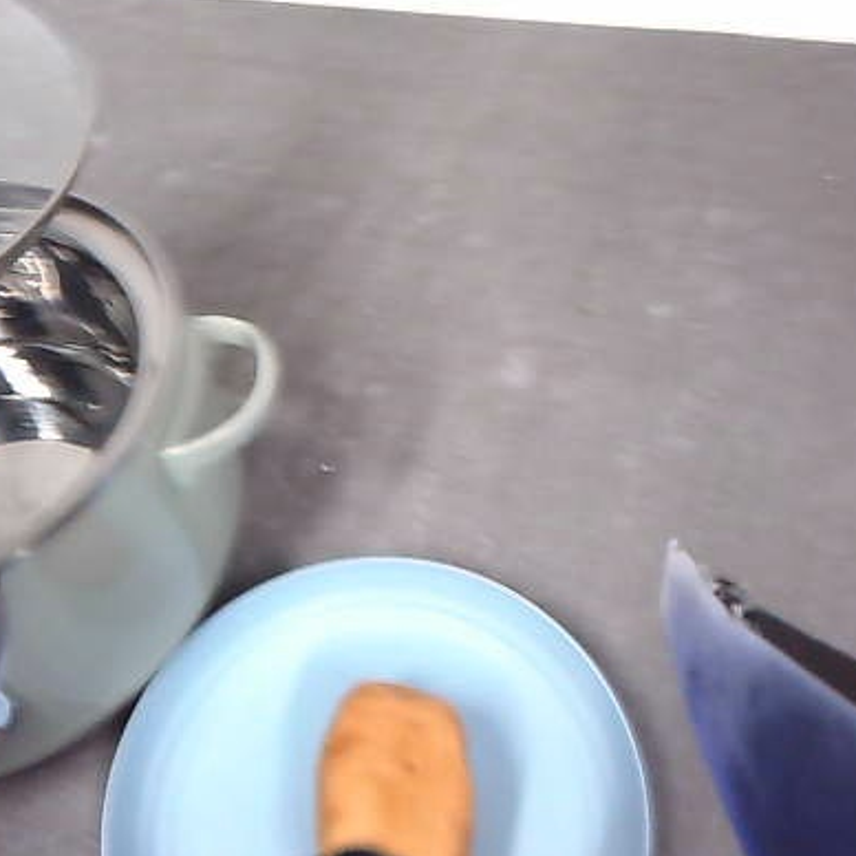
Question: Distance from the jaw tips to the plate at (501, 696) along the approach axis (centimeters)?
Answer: 22.0 cm

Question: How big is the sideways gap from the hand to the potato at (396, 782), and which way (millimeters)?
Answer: 19 mm to the right

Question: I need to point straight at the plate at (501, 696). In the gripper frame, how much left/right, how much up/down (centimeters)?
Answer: 6.6 cm to the right, 18.6 cm down

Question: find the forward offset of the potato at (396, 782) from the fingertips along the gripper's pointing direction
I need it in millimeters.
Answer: 152 mm

